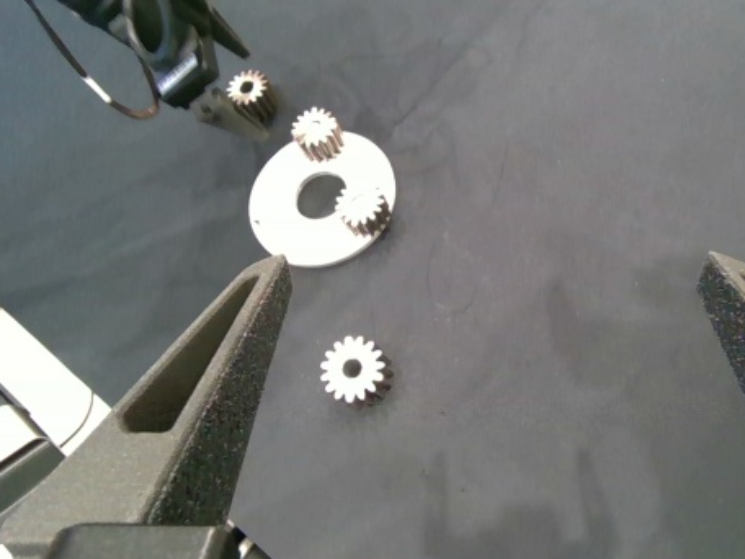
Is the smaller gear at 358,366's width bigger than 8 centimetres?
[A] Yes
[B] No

B

